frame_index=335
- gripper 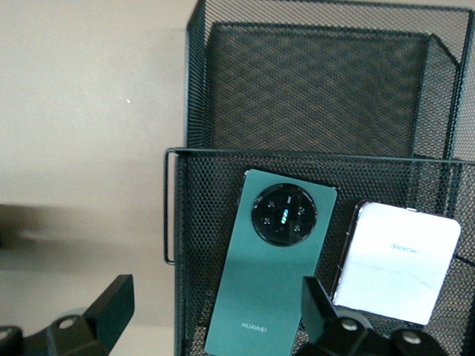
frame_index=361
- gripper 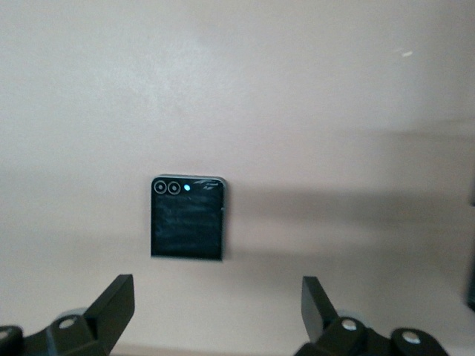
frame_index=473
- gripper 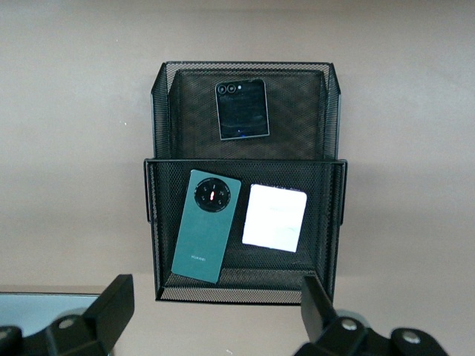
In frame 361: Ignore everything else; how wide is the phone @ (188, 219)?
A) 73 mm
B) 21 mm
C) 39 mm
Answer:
A)
